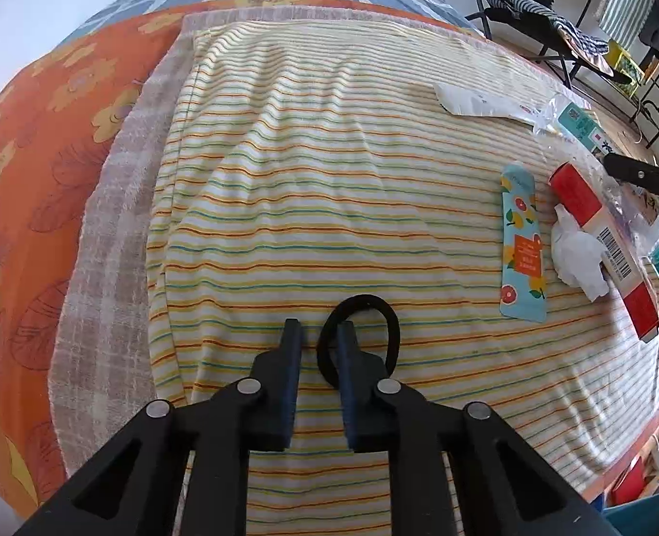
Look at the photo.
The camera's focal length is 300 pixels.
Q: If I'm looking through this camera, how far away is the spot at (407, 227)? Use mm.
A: 135mm
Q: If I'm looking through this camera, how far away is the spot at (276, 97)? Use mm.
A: 158mm
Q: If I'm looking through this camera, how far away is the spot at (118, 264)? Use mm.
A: 114mm
